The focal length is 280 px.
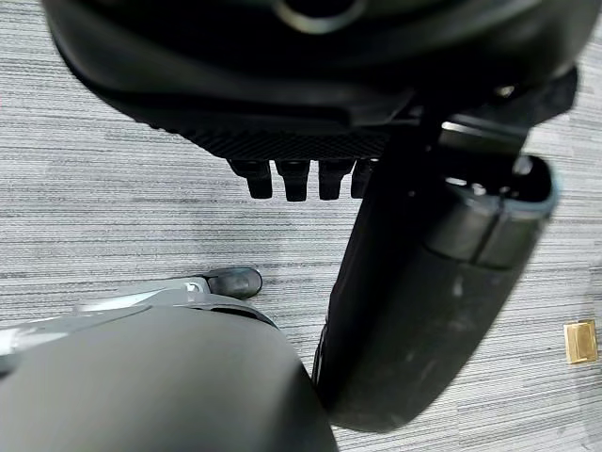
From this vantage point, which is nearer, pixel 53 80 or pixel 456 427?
pixel 53 80

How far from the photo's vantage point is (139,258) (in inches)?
21.22

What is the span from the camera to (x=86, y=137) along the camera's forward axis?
1.746 ft

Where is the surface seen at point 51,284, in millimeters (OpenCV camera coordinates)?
(-474, 83, 508)

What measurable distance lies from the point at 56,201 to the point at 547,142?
1.216 metres

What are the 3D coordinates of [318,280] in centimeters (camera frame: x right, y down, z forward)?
(0.5, 9.1, 62.1)

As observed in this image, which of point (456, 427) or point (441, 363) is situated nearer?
point (441, 363)

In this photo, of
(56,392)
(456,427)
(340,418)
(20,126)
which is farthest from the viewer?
(456,427)

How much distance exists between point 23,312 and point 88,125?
13.94 inches

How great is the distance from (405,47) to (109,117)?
0.678 metres

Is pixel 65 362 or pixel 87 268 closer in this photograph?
pixel 65 362

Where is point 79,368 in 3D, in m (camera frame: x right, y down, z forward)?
(-0.060, 0.033, 0.072)

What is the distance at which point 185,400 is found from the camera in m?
0.072

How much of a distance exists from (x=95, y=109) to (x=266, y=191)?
0.593m

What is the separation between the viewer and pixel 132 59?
46 millimetres

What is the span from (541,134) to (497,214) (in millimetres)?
1054

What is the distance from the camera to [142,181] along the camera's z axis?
550mm

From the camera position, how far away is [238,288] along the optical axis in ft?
1.824

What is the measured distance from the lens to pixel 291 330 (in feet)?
1.952

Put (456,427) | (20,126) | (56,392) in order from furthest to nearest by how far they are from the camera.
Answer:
(456,427), (20,126), (56,392)

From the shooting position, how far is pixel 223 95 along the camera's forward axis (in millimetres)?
54

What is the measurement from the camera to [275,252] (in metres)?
0.599

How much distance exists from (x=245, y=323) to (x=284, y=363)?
0.036 metres
